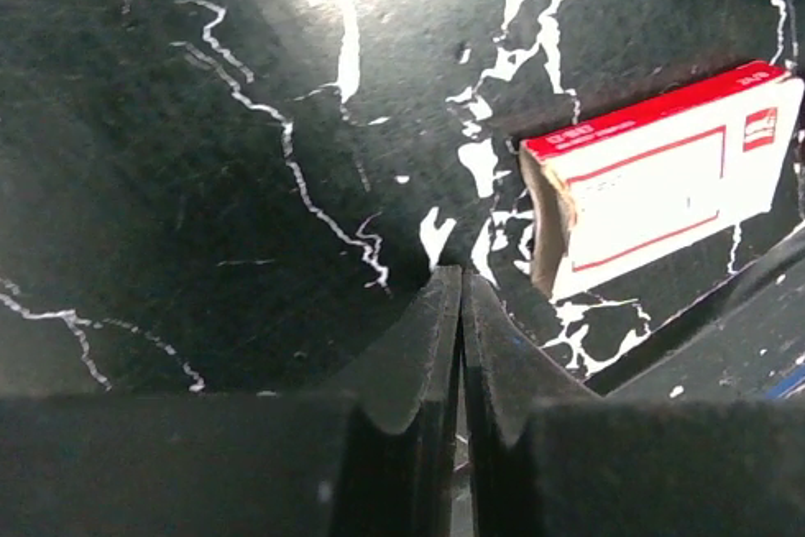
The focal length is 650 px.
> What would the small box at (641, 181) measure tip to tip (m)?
0.068m end to end.
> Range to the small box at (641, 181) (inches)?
Its depth is about 5.7in.
